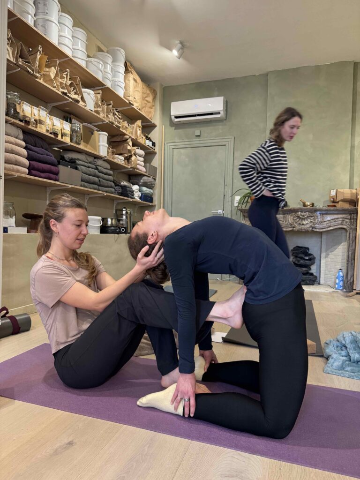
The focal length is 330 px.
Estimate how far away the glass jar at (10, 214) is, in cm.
268.0
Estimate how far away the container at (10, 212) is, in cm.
268.0
